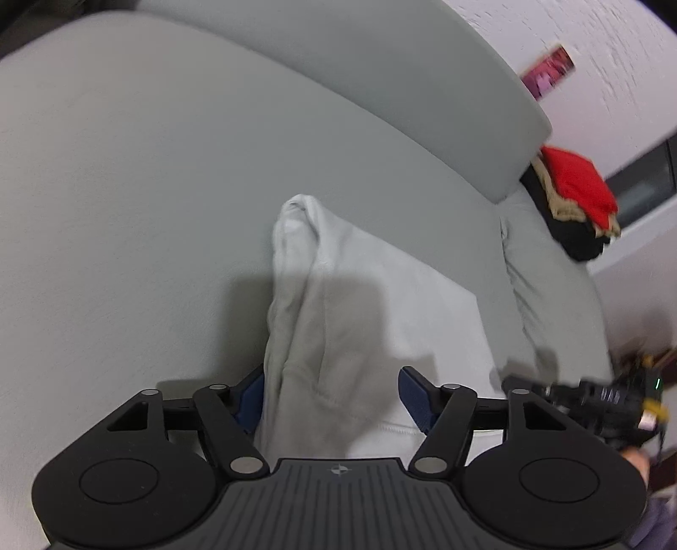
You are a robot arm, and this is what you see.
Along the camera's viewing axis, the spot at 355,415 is 156 millimeters out.
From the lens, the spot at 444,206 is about 382 millimeters away.
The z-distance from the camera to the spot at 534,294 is 451 millimeters.
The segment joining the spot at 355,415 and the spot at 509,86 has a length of 619 millimeters.
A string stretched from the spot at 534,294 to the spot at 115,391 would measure 544 millimeters.
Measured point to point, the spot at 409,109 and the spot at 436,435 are 523 millimeters apart.
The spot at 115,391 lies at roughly 97 millimeters from the camera.
